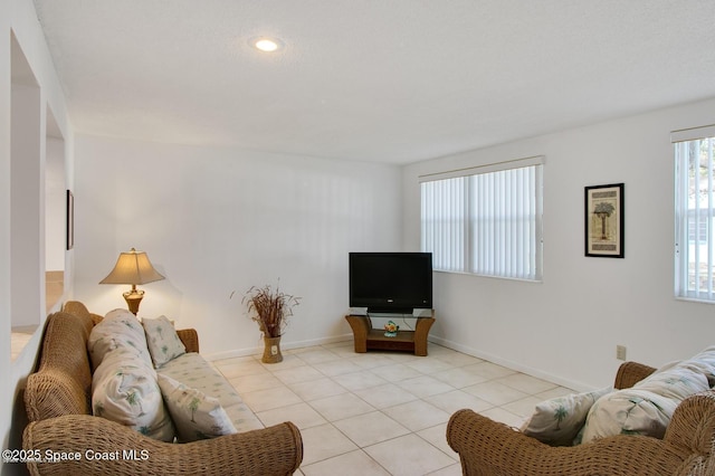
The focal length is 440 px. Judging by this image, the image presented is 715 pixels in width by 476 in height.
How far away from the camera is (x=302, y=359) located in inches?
191

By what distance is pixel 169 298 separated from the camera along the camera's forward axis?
4562mm

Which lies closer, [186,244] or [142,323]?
[142,323]

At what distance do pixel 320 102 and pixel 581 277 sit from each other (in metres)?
2.71

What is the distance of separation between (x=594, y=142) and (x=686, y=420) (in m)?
3.04

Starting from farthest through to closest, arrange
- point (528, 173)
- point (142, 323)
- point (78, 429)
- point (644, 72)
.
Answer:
point (528, 173) > point (142, 323) > point (644, 72) > point (78, 429)

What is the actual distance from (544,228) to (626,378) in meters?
2.08

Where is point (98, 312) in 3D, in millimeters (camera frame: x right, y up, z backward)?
(-2523, -725, -4266)

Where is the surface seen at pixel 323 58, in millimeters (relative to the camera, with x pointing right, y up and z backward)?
(-183, 962, -2346)

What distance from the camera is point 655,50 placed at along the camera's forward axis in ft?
7.31

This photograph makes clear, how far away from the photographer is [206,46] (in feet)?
7.21

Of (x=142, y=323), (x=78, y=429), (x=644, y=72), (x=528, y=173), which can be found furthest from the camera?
(x=528, y=173)

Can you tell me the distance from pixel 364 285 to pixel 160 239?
2313 mm

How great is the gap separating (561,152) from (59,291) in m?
4.15

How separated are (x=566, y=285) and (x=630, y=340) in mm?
678

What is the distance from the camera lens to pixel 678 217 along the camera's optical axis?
3.22 meters

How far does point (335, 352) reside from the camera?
5121 mm

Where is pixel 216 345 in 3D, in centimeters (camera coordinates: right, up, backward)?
(-155, -118, -480)

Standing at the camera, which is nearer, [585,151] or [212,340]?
[585,151]

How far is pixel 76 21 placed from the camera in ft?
6.47

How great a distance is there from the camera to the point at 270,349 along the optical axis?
185 inches

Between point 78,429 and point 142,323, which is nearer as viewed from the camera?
point 78,429

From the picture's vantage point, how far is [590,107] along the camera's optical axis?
3260 mm
